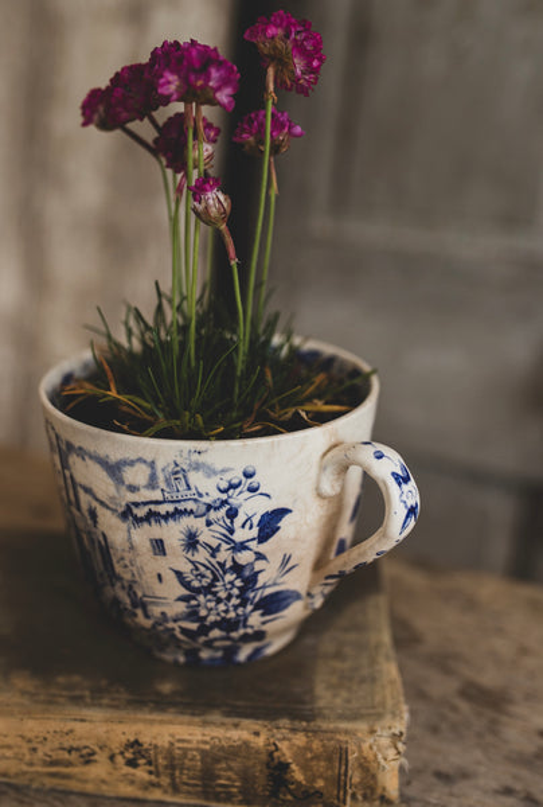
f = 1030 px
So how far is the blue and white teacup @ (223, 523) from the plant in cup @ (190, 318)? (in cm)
6.1

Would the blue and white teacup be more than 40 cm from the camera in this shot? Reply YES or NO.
NO

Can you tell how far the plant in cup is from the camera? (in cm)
30.3

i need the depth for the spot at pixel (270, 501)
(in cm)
29.1

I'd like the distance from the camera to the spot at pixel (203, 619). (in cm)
30.5

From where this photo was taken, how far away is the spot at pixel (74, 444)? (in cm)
29.6

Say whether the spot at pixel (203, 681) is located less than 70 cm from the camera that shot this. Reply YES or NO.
YES

